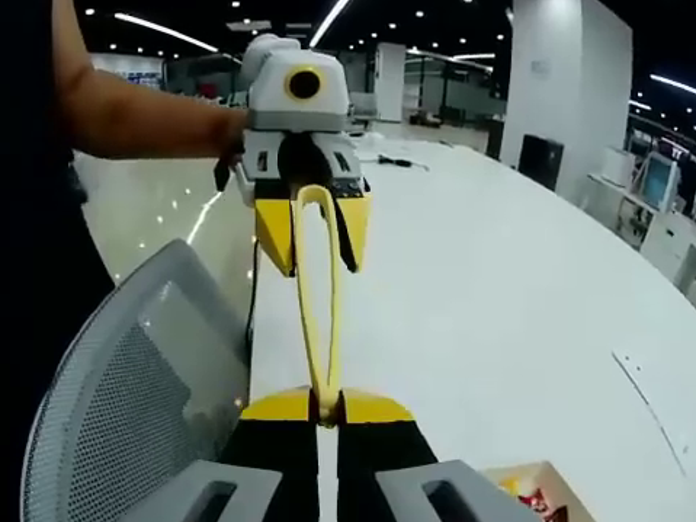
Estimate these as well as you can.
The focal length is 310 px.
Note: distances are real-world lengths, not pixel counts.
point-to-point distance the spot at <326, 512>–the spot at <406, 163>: 119 cm
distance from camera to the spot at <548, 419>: 29 cm
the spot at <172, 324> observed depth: 30 cm
